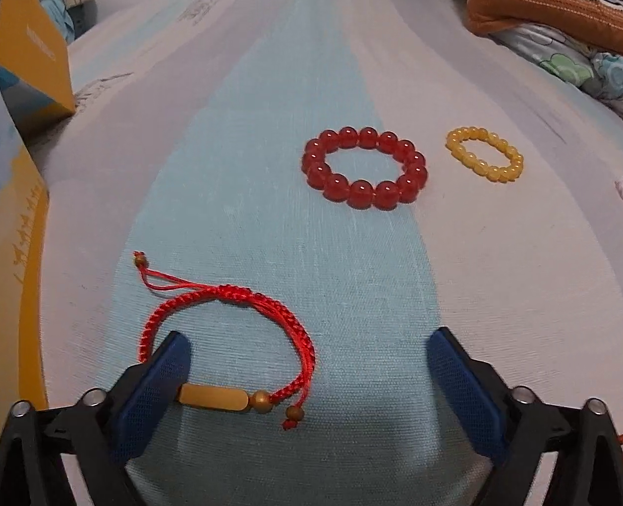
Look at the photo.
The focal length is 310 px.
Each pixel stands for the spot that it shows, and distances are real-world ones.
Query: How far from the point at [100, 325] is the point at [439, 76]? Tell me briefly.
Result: About 40.2 centimetres.
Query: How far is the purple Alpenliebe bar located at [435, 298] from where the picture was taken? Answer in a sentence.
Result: The camera can't see the purple Alpenliebe bar from here.
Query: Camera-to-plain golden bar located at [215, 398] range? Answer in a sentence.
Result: The camera is 9.5 centimetres from the plain golden bar located at [215, 398].
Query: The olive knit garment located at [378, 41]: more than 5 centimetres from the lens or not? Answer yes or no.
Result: I don't see the olive knit garment anywhere in the frame.
